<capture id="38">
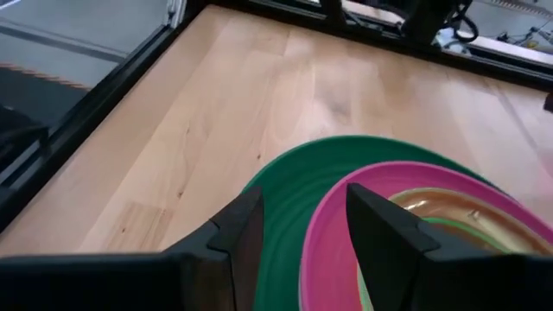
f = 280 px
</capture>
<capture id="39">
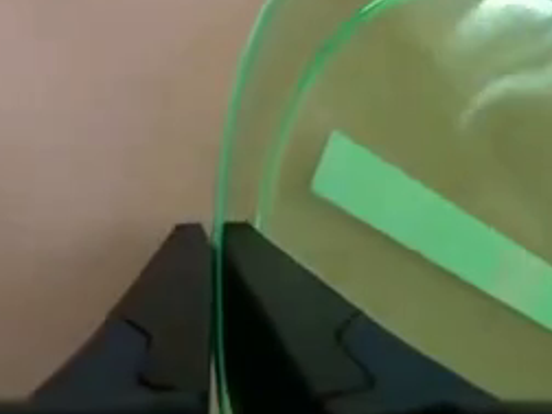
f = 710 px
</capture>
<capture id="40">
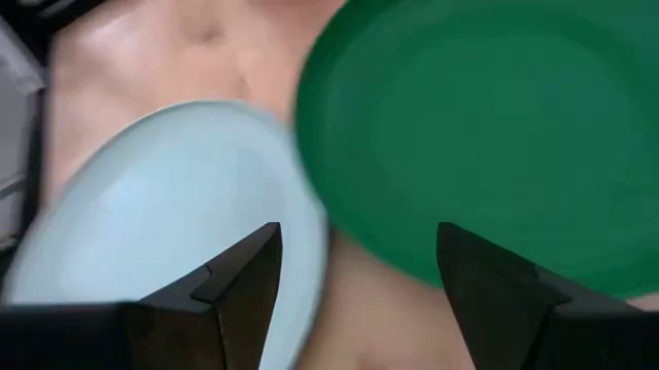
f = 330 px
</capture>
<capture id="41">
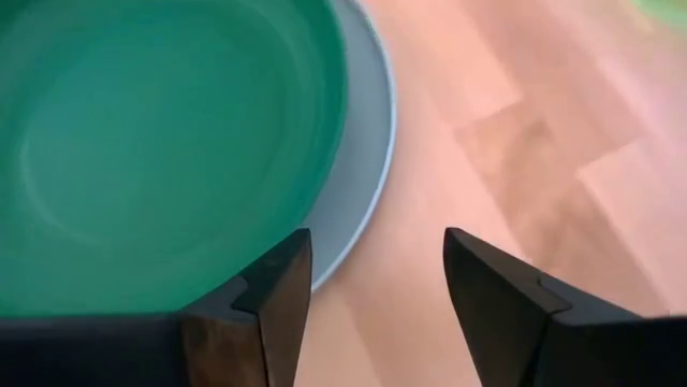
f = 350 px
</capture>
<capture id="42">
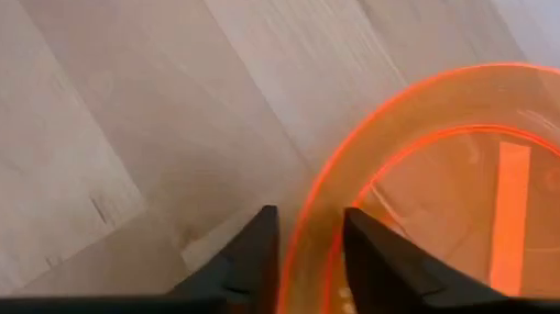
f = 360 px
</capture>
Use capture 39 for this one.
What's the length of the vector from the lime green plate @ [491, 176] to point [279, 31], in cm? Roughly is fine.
6
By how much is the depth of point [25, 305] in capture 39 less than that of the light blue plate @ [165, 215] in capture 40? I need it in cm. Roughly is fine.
15
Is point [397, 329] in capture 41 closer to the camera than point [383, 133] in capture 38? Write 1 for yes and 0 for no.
1
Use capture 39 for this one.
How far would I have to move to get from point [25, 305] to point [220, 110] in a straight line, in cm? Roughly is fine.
5
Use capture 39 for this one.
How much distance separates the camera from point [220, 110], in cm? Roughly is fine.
14
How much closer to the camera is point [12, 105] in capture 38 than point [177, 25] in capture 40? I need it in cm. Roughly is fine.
15
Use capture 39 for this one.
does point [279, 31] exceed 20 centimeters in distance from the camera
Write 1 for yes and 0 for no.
0
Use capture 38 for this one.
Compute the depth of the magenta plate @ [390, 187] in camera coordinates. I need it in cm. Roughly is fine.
20
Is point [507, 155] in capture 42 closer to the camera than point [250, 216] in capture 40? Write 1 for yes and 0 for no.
1
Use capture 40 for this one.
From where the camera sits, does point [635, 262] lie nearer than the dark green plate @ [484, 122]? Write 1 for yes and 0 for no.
1
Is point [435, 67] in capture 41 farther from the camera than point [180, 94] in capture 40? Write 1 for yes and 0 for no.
0
